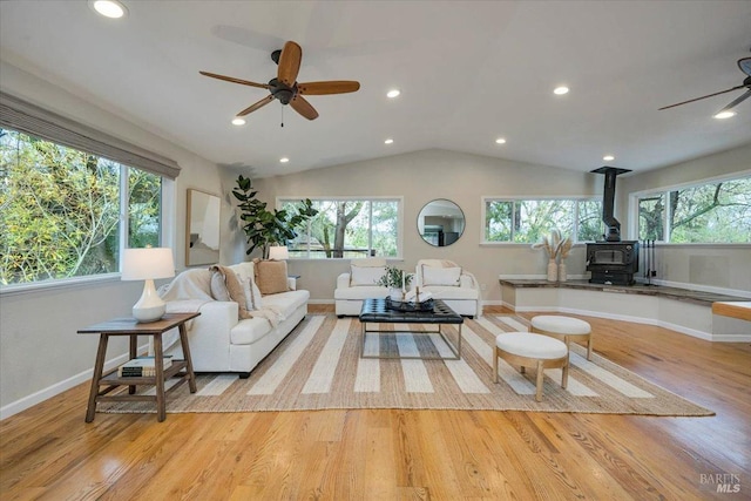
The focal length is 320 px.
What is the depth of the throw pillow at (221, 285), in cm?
303.5
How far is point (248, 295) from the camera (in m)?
3.335
